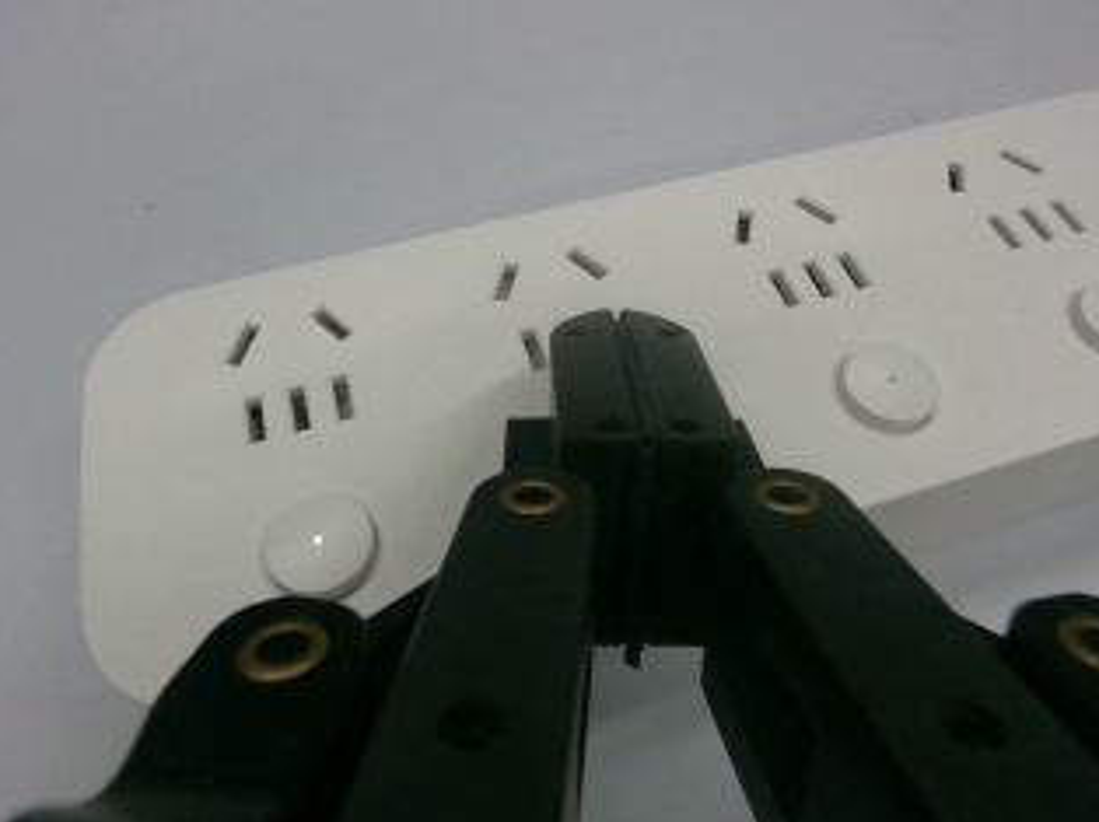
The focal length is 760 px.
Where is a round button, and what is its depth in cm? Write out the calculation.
Pixel: (320, 533)
Edges: (264, 545), (372, 545)
Size in the image = 372 − 264 = 108 px
Physical size ≈ 1.4 cm
Depth = focal length × physical size / size in the image = 760 × 1.4 / 108 = 9.9 cm
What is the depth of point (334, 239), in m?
0.174
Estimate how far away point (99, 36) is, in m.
0.219
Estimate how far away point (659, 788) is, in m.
0.116
